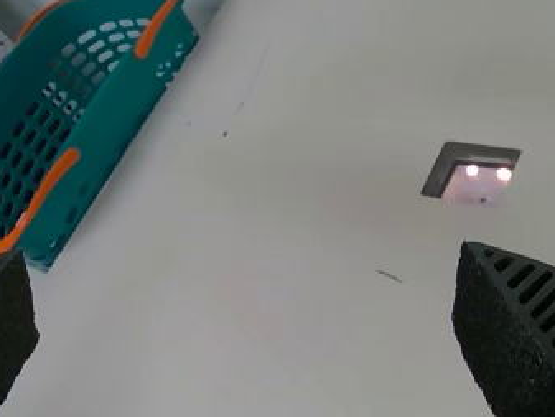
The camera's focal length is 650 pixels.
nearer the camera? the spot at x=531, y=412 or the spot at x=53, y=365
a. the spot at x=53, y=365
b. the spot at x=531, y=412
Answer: b
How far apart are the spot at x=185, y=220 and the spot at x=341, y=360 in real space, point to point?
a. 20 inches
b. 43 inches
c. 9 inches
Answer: c
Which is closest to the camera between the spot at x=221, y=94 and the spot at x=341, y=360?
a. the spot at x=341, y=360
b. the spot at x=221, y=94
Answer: a
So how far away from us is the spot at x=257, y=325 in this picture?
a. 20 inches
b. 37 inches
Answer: a
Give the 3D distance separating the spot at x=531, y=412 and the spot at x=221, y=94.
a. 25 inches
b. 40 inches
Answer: a
